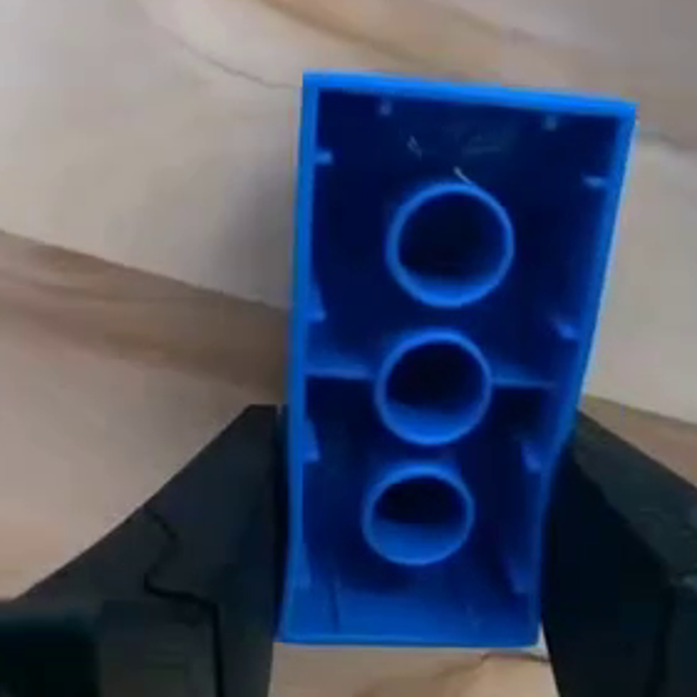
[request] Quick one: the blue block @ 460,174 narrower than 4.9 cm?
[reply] Yes
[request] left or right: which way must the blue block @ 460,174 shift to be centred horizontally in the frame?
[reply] Left
